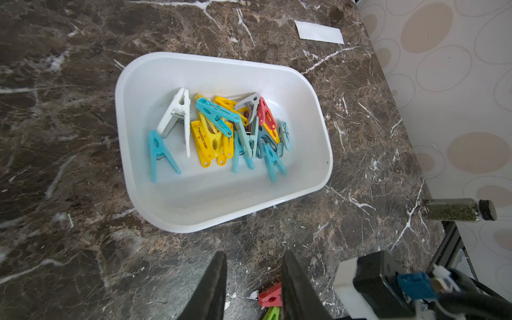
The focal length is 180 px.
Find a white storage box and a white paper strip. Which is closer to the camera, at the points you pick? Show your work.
White storage box: at (192, 200), depth ≈ 21.7 cm
White paper strip: at (312, 31), depth ≈ 40.1 cm
Depths: 21.7 < 40.1
Closer to the camera: white storage box
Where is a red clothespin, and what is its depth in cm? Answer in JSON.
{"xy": [269, 298], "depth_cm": 23.3}
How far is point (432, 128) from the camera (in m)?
0.52
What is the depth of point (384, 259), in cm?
13.6
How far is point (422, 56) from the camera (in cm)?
50.2
